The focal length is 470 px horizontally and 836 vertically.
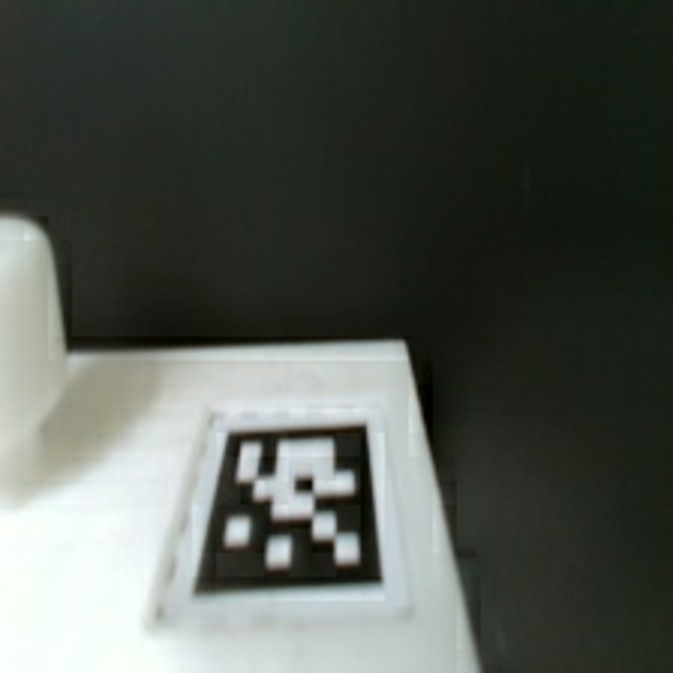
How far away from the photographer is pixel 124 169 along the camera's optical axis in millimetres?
93

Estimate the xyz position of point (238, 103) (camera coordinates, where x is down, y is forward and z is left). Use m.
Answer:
(-0.024, 0.091, 0.020)

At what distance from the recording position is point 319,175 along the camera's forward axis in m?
0.09

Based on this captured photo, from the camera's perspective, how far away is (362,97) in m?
0.09

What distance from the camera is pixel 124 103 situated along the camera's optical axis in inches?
3.57

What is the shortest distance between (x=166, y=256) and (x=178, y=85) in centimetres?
1.9

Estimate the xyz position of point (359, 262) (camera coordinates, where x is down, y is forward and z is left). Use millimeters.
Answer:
(-8, 96, -4)

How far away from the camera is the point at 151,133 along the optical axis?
0.301 ft

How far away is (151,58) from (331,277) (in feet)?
0.14

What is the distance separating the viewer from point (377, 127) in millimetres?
91

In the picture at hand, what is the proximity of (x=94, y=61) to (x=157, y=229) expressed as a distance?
20 millimetres

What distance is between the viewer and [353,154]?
9.2 centimetres

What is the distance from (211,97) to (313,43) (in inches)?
0.80

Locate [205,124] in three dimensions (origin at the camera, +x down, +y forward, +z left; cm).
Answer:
(-2.2, 9.1, 2.6)

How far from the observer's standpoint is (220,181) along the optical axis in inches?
3.68

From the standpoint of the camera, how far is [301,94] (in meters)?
0.09

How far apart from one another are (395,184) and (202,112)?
0.04 m

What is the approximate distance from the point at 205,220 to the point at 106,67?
0.077ft
